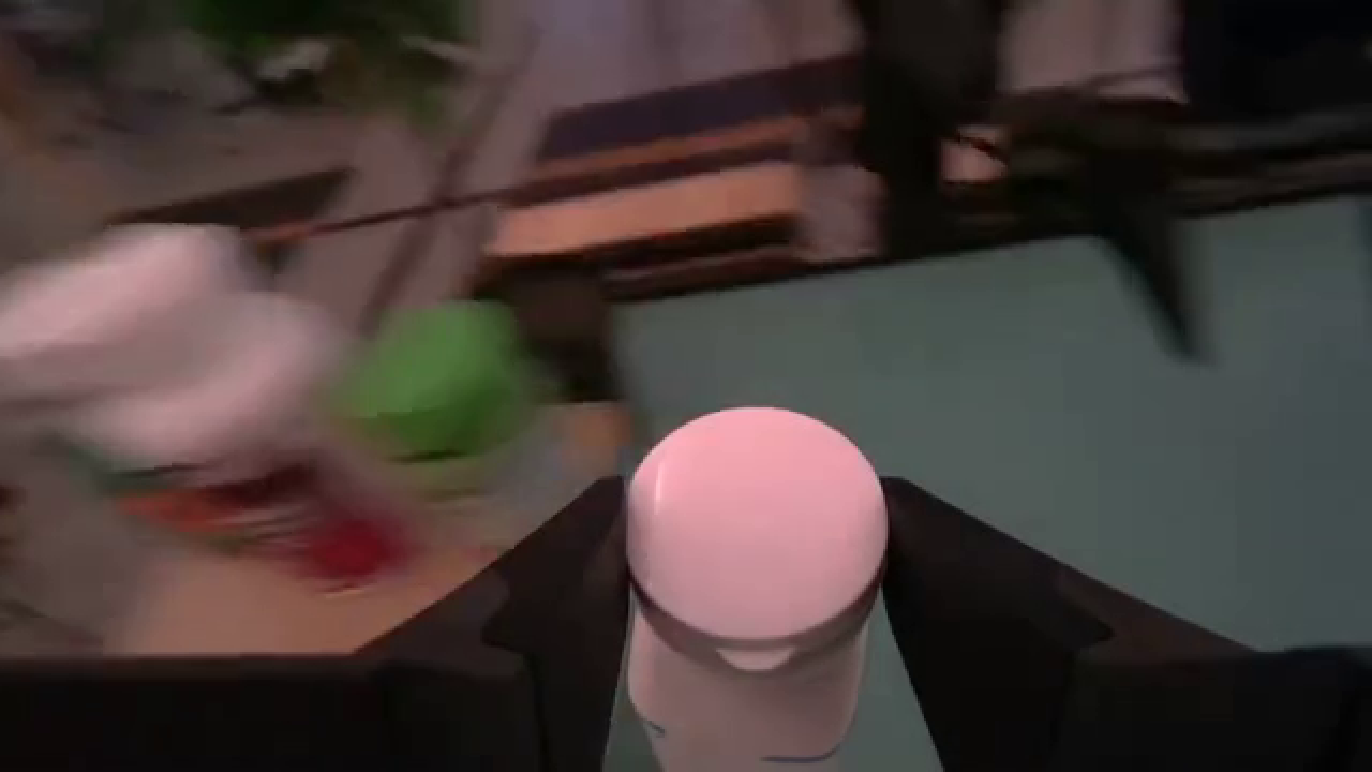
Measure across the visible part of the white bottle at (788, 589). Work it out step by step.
Actual size ≈ 3.1 cm
Edge pixels: (635, 589), (877, 589)
Size in the image = 877 - 635 = 242 px
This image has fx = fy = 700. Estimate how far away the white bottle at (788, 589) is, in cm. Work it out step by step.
Depth = focal length × actual size / size in the image = 700 × 3.1 / 242 = 9.0 cm
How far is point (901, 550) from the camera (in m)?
0.092
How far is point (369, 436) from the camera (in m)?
0.182
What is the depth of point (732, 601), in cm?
8.6
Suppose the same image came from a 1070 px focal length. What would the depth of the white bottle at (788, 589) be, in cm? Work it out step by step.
Depth = focal length × actual size / size in the image = 1070 × 3.1 / 242 = 13.7 cm
